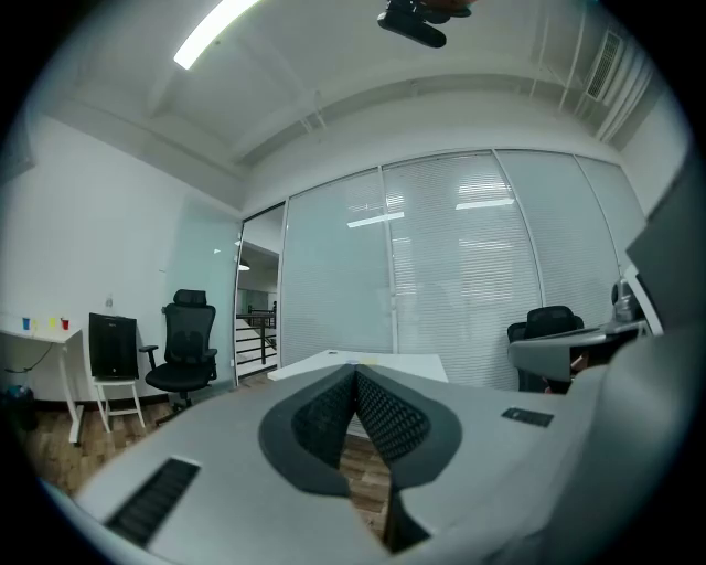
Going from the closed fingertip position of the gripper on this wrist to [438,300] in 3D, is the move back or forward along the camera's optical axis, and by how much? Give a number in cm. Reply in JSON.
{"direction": "forward", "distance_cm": 89.7}

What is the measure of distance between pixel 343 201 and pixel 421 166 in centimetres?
75.5

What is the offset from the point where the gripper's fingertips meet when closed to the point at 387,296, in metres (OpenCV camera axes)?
(0.247, 0.066, 1.035)

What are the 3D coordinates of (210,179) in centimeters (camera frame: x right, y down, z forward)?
(-189.8, -134.8, 163.0)

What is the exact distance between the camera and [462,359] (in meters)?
0.88

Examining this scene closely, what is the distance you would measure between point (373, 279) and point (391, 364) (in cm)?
60.0

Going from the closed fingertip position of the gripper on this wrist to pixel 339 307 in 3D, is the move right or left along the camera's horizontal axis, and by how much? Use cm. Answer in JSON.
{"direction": "left", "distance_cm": 10.3}

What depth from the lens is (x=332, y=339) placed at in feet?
4.12

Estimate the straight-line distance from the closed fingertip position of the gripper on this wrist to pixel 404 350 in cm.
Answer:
107.2

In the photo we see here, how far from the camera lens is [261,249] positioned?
2535 millimetres

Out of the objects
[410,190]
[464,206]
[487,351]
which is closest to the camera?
[487,351]

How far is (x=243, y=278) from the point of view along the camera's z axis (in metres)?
2.55

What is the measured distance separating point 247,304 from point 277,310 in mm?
1494

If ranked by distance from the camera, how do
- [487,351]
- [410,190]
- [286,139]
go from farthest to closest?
[286,139]
[410,190]
[487,351]

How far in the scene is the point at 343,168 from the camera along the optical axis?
1518mm

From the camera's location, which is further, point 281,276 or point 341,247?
point 281,276

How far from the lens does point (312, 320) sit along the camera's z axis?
1353mm

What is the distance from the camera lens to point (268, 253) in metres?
2.66

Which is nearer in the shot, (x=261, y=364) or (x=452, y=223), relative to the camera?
(x=452, y=223)

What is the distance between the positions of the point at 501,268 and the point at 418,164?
1055 millimetres

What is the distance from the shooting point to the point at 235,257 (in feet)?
6.42

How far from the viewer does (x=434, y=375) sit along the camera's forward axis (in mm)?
606

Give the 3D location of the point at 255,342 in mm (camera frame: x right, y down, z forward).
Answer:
(-1666, 1103, 2556)

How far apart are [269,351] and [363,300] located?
8.223 feet

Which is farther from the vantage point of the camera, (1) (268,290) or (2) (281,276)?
(1) (268,290)

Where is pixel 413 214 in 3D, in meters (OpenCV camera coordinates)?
(0.465, -0.488, 1.164)

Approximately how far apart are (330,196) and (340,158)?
0.53m
